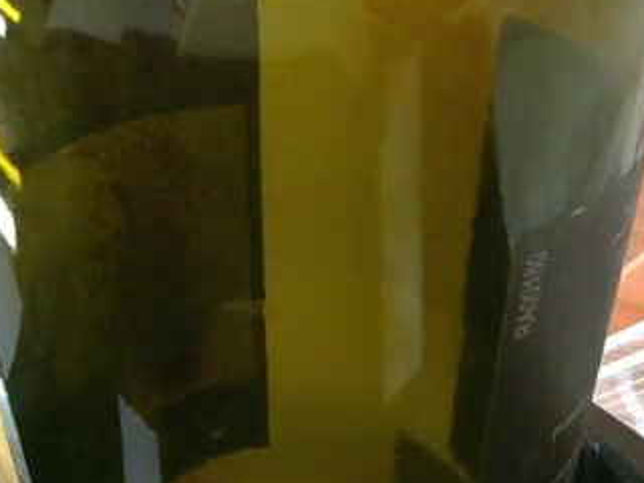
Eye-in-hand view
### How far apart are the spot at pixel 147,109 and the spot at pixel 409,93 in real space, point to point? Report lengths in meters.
Approx. 0.018 m

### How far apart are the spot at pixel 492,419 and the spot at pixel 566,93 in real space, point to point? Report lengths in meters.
Approx. 0.029 m

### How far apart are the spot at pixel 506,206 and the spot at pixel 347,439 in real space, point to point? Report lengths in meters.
Approx. 0.023 m

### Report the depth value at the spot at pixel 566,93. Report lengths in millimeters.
Approx. 66 mm

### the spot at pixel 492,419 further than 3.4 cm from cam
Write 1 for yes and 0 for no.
1

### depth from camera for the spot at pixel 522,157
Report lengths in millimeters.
Approx. 66 mm

